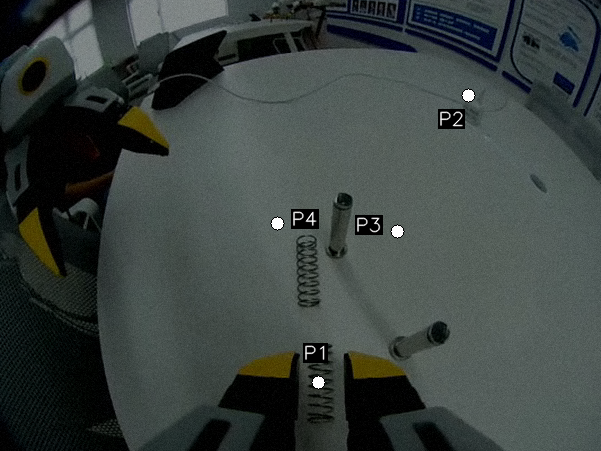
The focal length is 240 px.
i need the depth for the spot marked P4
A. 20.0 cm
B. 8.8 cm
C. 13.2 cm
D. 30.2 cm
A.
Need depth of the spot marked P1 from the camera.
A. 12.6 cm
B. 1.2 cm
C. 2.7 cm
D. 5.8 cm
A.
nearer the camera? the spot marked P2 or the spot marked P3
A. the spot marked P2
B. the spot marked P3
B.
